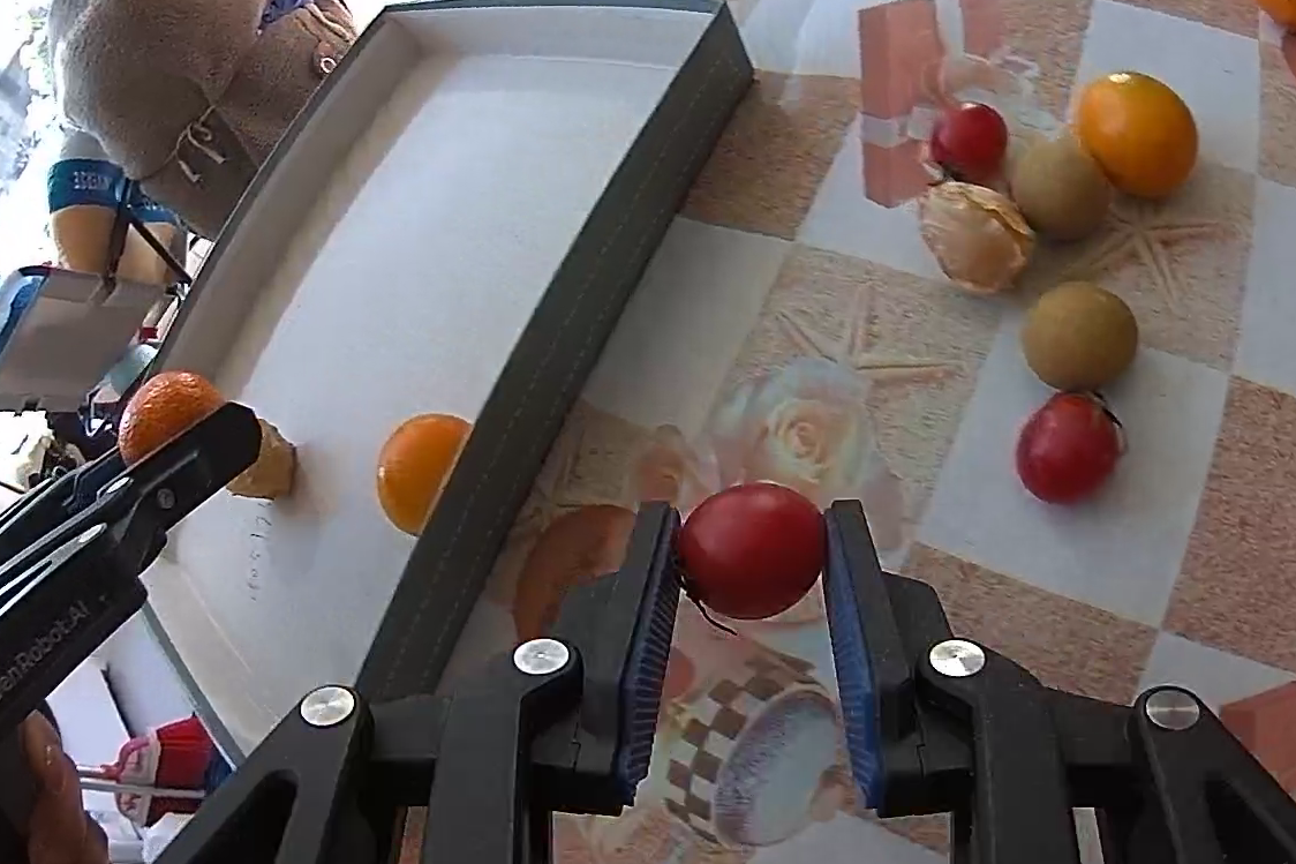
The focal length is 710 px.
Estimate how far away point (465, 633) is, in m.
0.183
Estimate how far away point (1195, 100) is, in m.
0.183
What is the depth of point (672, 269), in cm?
21.5
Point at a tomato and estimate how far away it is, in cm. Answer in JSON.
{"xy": [751, 549], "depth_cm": 11.0}
